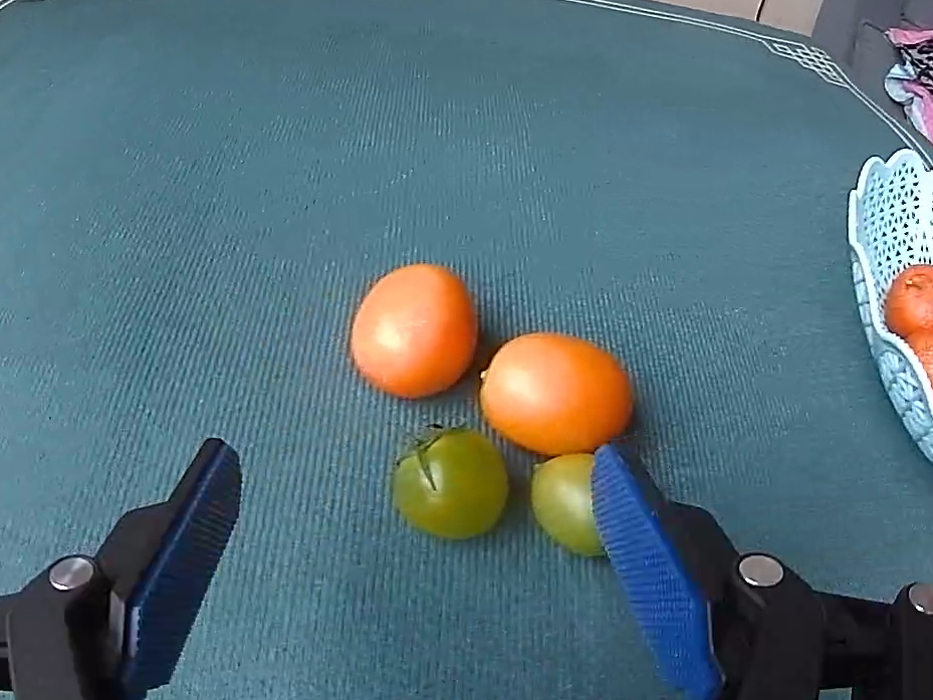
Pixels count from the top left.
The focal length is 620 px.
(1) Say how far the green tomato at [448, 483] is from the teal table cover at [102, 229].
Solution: It's about 168 mm.
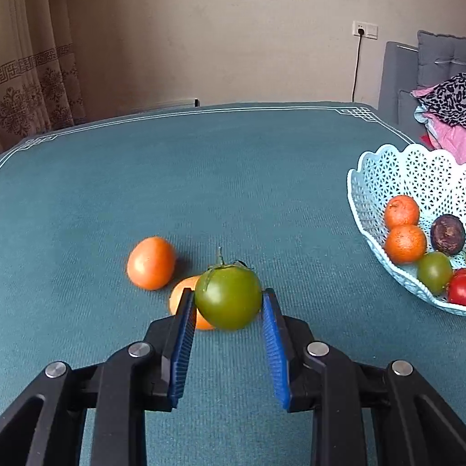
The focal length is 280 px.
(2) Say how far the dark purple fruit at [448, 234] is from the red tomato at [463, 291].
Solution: It's about 72 mm.
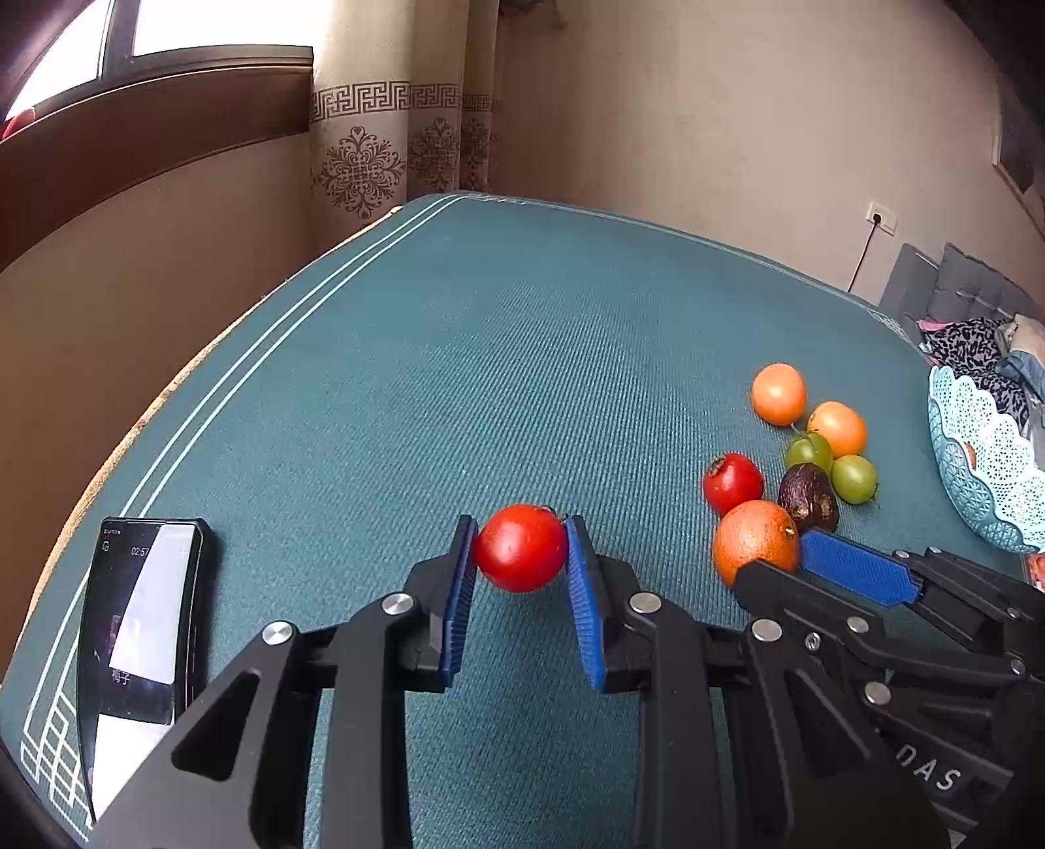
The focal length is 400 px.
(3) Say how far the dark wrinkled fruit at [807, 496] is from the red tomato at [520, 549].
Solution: It's about 136 mm.
